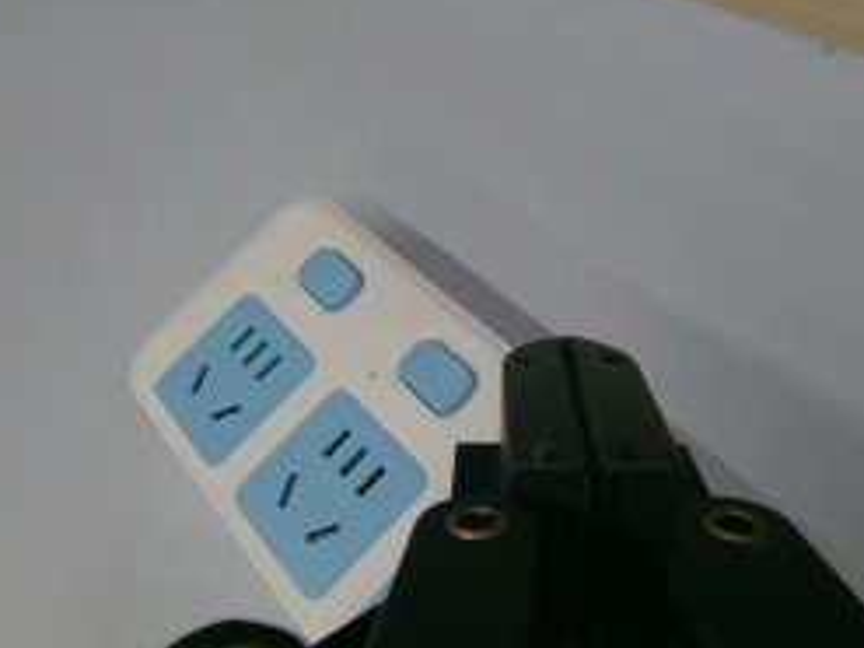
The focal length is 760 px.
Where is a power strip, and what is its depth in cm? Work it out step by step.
Location: (320, 369)
Opposite edges: (217, 512), (437, 292)
Apparent size = sqrt((437 - 217)^2 + (512 - 292)^2) = 311 px
Real size: about 6.9 cm
Distance = focal length * real size / apparent size = 760 * 6.9 / 311 = 16.9 cm
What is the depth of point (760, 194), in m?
0.193
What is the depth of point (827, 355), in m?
0.171
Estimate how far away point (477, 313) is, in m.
0.205
